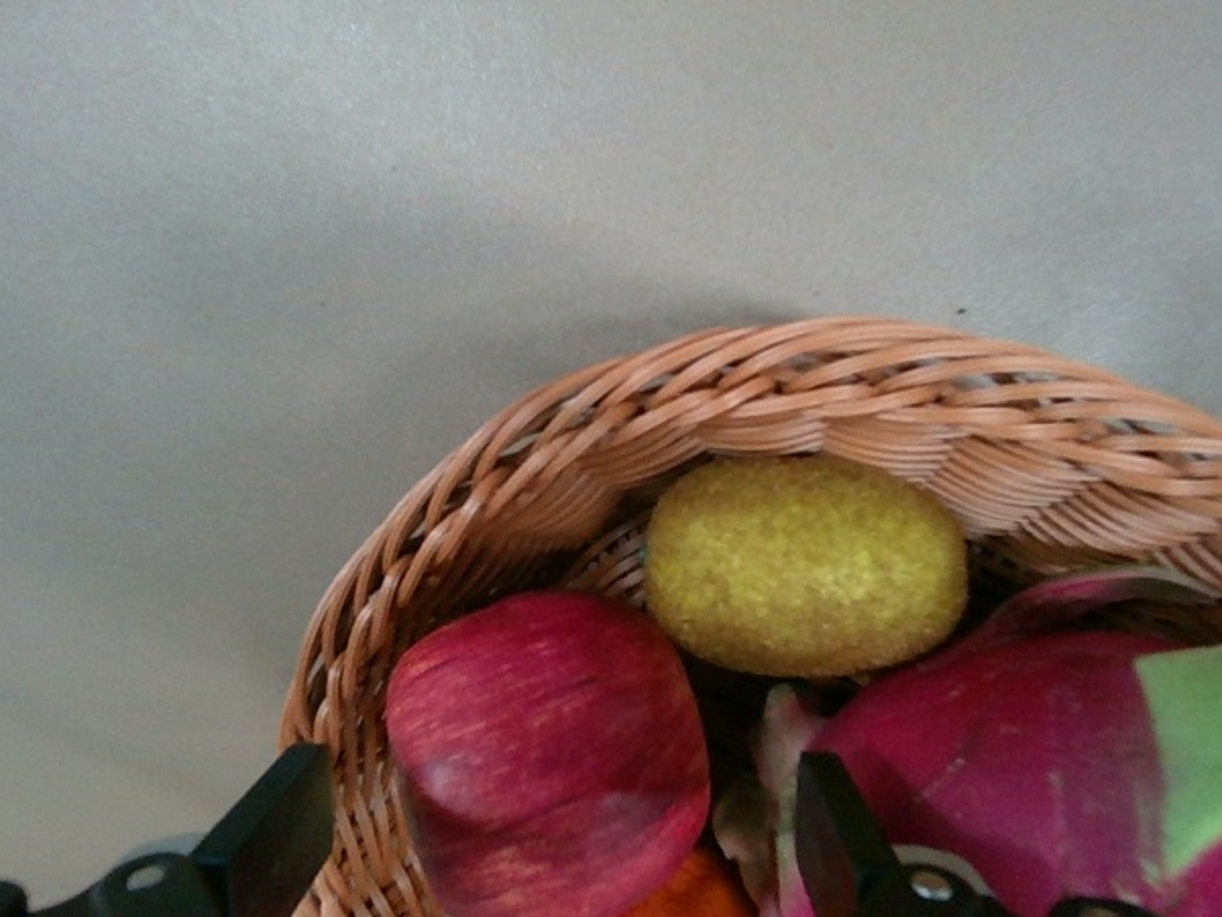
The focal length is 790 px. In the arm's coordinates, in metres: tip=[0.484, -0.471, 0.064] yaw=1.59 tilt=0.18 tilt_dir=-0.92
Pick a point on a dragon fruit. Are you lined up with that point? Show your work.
Dragon fruit: at (1017, 775)
Where the gripper would land: (565, 796)
Error right in the image: about 0.079 m
Error up in the image: about 0.022 m
Image right, in the arm's axes = (cos(yaw), sin(yaw)) = (cos(1.59), sin(1.59)) = (-0.019, 1.000)
Image up, in the arm's axes = (-sin(yaw), cos(yaw)) = (-1.000, -0.019)
Move = error right * image right + error up * image up = 0.079 * (-0.019, 1.000) + 0.022 * (-1.000, -0.019) = (-0.024, 0.079) m
Target = tip + move = (0.484, -0.471) + (-0.024, 0.079) = (0.460, -0.392) m
Distance to move = sqrt((-0.024)^2 + 0.079^2) = 0.083 m
Lined up (within 0.02 m)? 0.083 >= 0.02, so no
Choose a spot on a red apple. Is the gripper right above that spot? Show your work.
Red apple: at (550, 765)
Where the gripper would land: (565, 796)
Error right in the image: about 0.000 m
Error up in the image: about 0.016 m
Image right, in the arm's axes = (cos(yaw), sin(yaw)) = (cos(1.59), sin(1.59)) = (-0.019, 1.000)
Image up, in the arm's axes = (-sin(yaw), cos(yaw)) = (-1.000, -0.019)
Move = error right * image right + error up * image up = 0.000 * (-0.019, 1.000) + 0.016 * (-1.000, -0.019) = (-0.016, 0.000) m
Target = tip + move = (0.484, -0.471) + (-0.016, 0.000) = (0.468, -0.471) m
Distance to move = sqrt((-0.016)^2 + 0.000^2) = 0.016 m
Lined up (within 0.02 m)? 0.016 < 0.02, so yes
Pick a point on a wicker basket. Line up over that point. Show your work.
Wicker basket: at (571, 428)
Where the gripper would land: (565, 796)
Error right in the image: about 0.002 m
Error up in the image: about 0.076 m
Image right, in the arm's axes = (cos(yaw), sin(yaw)) = (cos(1.59), sin(1.59)) = (-0.019, 1.000)
Image up, in the arm's axes = (-sin(yaw), cos(yaw)) = (-1.000, -0.019)
Move = error right * image right + error up * image up = 0.002 * (-0.019, 1.000) + 0.076 * (-1.000, -0.019) = (-0.076, 0.001) m
Target = tip + move = (0.484, -0.471) + (-0.076, 0.001) = (0.408, -0.470) m
Distance to move = sqrt((-0.076)^2 + 0.001^2) = 0.076 m
Lined up already (within 0.02 m)? 0.076 >= 0.02, so no
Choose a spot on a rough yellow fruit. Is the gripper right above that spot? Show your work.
Rough yellow fruit: at (807, 565)
Where the gripper would land: (565, 796)
Error right in the image: about 0.048 m
Error up in the image: about 0.050 m
Image right, in the arm's axes = (cos(yaw), sin(yaw)) = (cos(1.59), sin(1.59)) = (-0.019, 1.000)
Image up, in the arm's axes = (-sin(yaw), cos(yaw)) = (-1.000, -0.019)
Move = error right * image right + error up * image up = 0.048 * (-0.019, 1.000) + 0.050 * (-1.000, -0.019) = (-0.051, 0.047) m
Target = tip + move = (0.484, -0.471) + (-0.051, 0.047) = (0.433, -0.424) m
Distance to move = sqrt((-0.051)^2 + 0.047^2) = 0.069 m
Lined up (within 0.02 m)? 0.069 >= 0.02, so no
